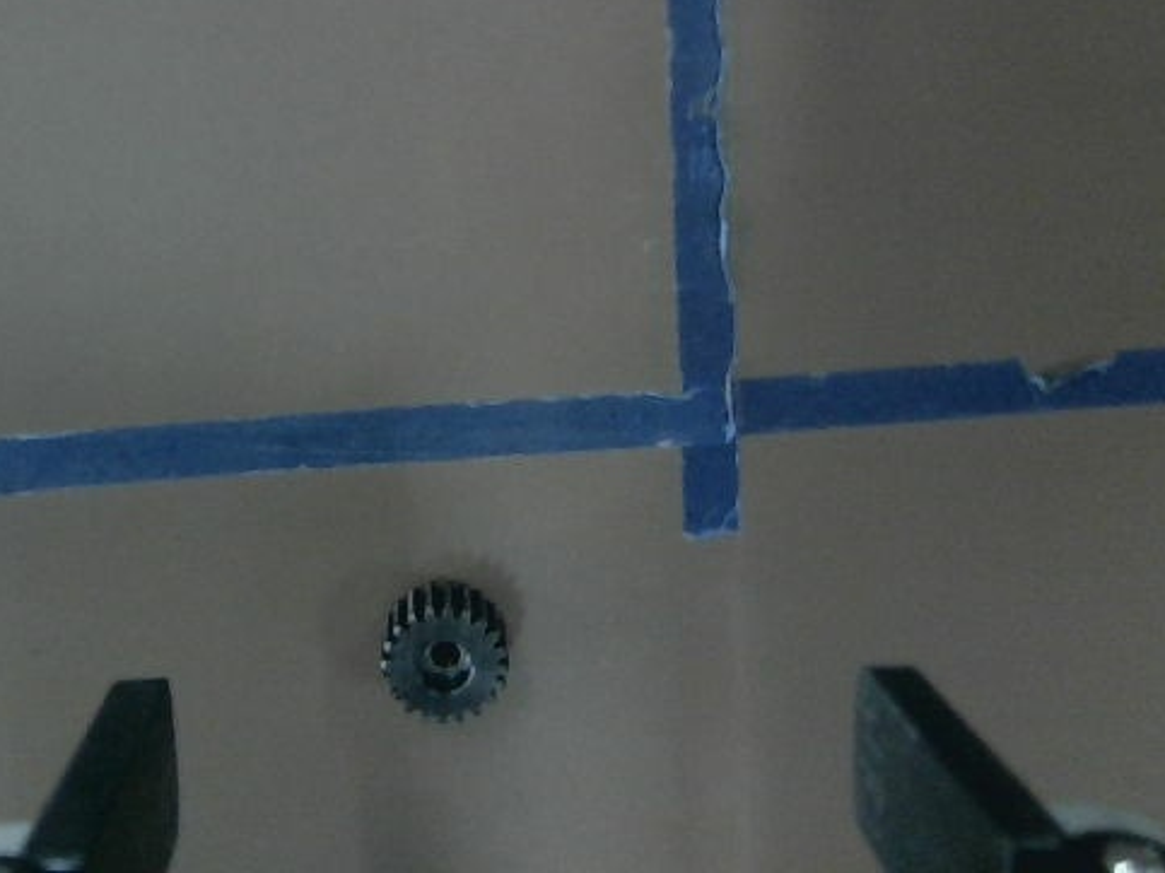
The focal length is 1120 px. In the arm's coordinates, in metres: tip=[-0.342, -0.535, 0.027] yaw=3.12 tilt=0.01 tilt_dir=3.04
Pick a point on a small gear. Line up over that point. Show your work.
Small gear: at (447, 642)
Going straight down, the gripper lands at: (489, 605)
Offset right in the image ≈ -0.007 m
Offset up in the image ≈ -0.005 m
Image right, in the arm's axes = (cos(yaw), sin(yaw)) = (cos(3.12), sin(3.12)) = (-1.000, 0.022)
Image up, in the arm's axes = (-sin(yaw), cos(yaw)) = (-0.022, -1.000)
Move = offset right × image right + offset up × image up = -0.007 × (-1.000, 0.022) + (-0.005) × (-0.022, -1.000) = (0.007, 0.005) m
Goal = tip + move = (-0.342, -0.535) + (0.007, 0.005) = (-0.335, -0.530) m
Distance to move = √(0.007² + 0.005²) = 0.009 m
Lined up before the move (within 0.02 m)? 0.009 < 0.02, so yes
